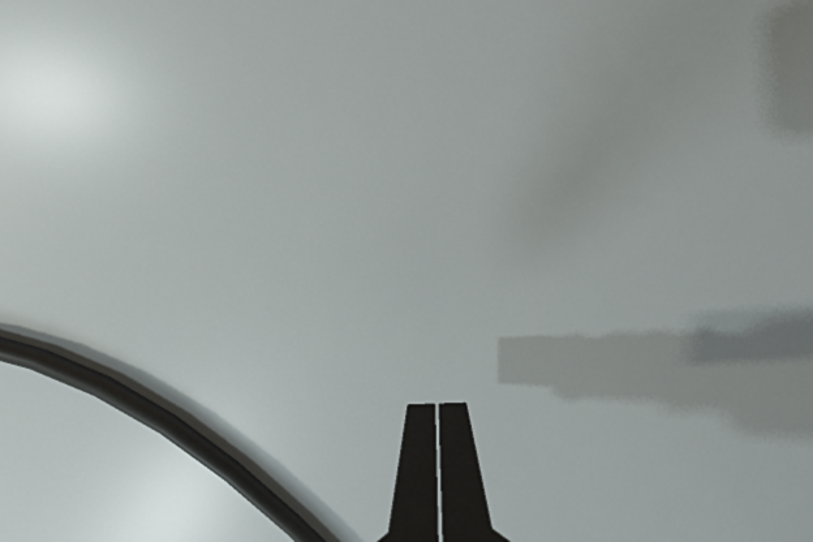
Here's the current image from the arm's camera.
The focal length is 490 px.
Q1. Is the spot at (805, 164) inside 30 centimetres of the manipulator's finger tips? Yes or no?
A1. yes

Q2. what depth is the spot at (646, 470) at
In cm, please. No need to be exact. Write numbers in words.
A2. eighteen centimetres

Q3. Say the move that gets the fingers lined up with the spot at (646, 470). In cm, please. No need to be exact. Write numbers in words.
A3. eight centimetres right, then five centimetres down

